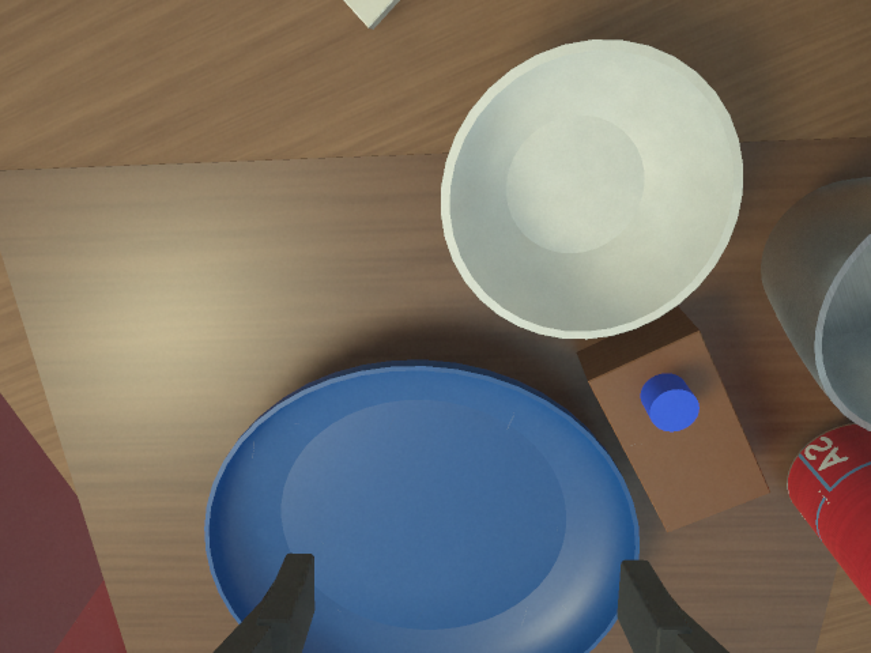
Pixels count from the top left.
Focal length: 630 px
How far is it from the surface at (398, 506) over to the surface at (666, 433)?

5.0 in.

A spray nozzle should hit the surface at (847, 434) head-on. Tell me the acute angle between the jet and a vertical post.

90 degrees.

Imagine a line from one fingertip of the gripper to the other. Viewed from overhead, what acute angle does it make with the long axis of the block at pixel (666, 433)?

59 degrees.

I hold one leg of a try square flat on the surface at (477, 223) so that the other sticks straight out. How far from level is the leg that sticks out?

36 degrees.

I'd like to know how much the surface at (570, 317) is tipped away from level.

68 degrees.

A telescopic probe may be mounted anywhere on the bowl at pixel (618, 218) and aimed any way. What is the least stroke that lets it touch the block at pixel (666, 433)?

0.6 in.

